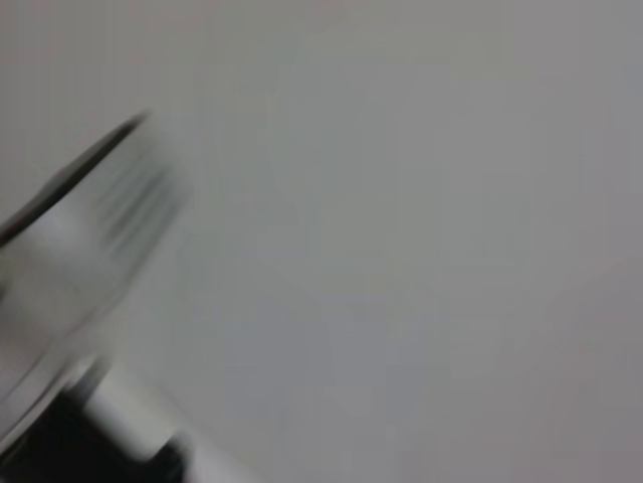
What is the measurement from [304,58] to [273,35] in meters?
0.032

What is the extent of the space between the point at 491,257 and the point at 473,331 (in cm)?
5.3

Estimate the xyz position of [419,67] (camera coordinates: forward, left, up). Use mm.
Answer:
(404, -60, 116)

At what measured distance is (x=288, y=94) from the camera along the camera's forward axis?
437 millimetres

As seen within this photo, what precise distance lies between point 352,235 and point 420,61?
0.129 metres

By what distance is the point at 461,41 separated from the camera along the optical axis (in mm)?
388

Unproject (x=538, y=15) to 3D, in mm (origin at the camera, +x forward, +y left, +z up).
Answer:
(365, -124, 135)

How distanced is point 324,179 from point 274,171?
0.127 ft

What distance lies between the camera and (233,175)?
472mm

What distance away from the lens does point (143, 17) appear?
47.4 centimetres

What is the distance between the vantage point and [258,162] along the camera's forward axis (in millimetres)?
458

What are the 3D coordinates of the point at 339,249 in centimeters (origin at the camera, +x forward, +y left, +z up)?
(45.2, -0.8, -0.5)

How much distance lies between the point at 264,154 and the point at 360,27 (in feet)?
0.368

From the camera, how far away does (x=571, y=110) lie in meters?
0.367

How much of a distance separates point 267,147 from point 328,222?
0.236 ft

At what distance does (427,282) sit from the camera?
42.2 cm

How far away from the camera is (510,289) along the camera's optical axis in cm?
39.7

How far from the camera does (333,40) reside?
42.4cm
